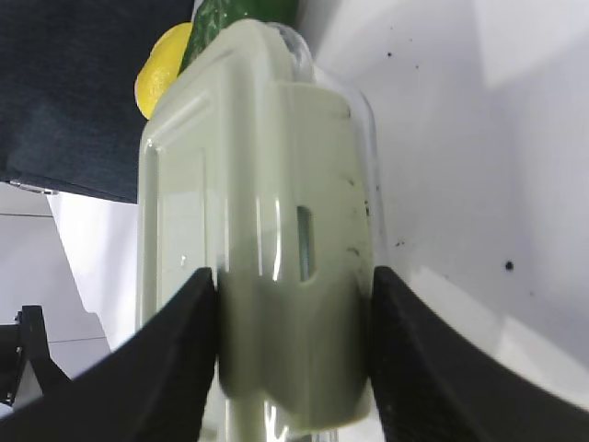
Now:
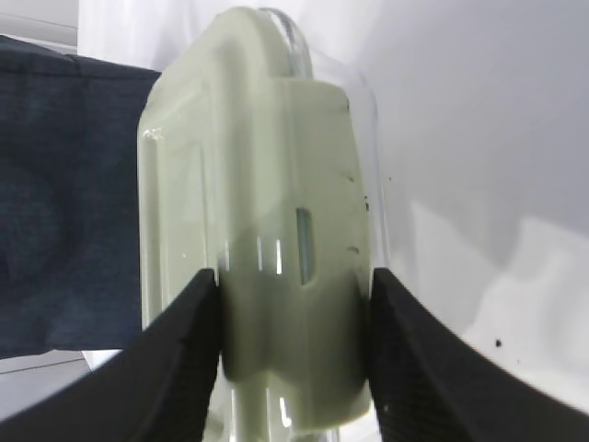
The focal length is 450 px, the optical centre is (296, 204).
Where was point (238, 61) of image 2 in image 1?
moved
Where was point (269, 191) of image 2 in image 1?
moved
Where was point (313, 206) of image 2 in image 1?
moved
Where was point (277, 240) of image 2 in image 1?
moved
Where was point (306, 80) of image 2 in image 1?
moved
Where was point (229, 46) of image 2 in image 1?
moved
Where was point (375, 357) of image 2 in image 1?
on the gripper
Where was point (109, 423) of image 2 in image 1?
on the gripper
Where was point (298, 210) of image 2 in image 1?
moved
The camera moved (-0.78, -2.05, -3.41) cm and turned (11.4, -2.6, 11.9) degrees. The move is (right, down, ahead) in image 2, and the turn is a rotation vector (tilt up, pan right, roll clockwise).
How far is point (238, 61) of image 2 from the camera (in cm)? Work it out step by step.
Same point in image 1: it moved, so can't triangulate
Estimated depth ≈ 11.3 cm
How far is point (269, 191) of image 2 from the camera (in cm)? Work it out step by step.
Same point in image 1: it moved, so can't triangulate
Estimated depth ≈ 10.2 cm
